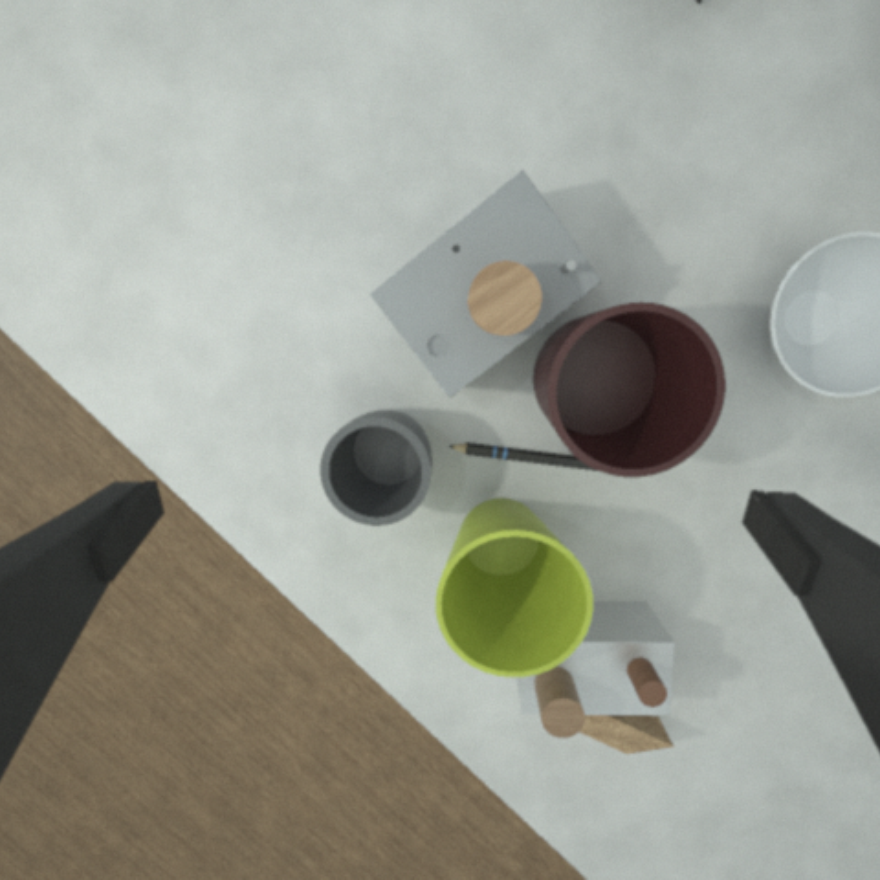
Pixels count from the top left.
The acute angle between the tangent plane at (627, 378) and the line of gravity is 90°.
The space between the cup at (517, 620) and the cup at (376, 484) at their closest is 28 millimeters.
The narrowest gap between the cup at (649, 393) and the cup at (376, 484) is 65 millimeters.
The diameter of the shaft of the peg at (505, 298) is 32 millimeters.
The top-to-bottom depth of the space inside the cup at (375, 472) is 57 millimeters.
